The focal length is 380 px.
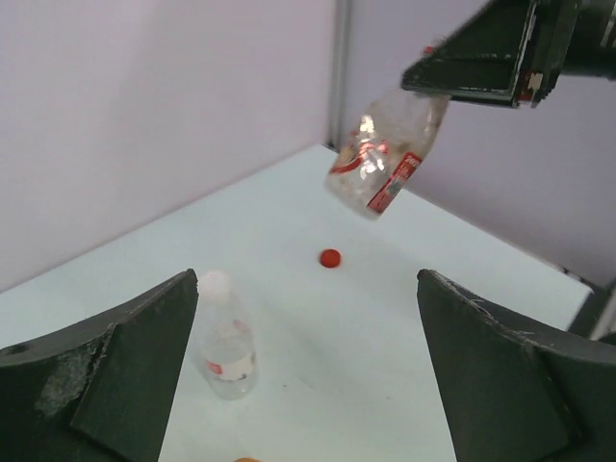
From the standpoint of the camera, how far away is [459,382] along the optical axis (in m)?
0.107

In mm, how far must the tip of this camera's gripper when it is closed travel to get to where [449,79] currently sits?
206

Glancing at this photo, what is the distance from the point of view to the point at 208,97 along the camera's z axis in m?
0.737

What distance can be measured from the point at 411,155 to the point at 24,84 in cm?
55.2

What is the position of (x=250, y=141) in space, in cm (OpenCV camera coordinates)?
(-14.0, -21.5, 86.9)

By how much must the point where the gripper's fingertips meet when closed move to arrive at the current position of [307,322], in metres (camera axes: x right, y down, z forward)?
(-0.004, 0.127, 0.464)

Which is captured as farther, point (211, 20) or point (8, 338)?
point (211, 20)

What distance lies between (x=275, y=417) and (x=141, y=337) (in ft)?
1.505

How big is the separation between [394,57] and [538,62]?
0.662 m

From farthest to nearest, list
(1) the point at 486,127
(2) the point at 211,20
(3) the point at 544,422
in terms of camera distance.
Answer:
(1) the point at 486,127 > (2) the point at 211,20 > (3) the point at 544,422

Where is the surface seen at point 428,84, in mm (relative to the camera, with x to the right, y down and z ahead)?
(88, -112, 280)

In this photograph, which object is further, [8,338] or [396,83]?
[396,83]

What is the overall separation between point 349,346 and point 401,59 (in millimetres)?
627

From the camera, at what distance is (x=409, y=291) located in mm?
666

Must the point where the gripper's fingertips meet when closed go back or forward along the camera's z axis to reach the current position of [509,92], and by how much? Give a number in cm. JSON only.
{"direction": "forward", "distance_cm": 10.1}

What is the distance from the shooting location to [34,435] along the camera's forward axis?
6.4 cm

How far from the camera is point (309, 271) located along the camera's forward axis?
69.4 centimetres

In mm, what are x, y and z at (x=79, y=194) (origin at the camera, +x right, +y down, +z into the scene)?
(-405, -68, 651)

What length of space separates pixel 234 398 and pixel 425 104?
443 millimetres

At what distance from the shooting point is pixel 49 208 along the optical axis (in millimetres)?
627

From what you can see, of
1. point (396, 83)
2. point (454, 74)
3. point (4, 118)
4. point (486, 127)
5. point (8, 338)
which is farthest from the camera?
point (396, 83)

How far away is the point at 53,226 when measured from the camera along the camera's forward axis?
2.118 feet

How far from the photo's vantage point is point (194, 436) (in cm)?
48.3

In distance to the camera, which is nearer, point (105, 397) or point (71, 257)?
point (105, 397)

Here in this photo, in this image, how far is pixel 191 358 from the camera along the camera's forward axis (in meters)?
0.562

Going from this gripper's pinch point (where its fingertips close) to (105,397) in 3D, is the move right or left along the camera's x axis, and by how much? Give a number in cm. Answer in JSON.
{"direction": "left", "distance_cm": 4.4}

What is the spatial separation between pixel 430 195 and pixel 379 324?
443mm
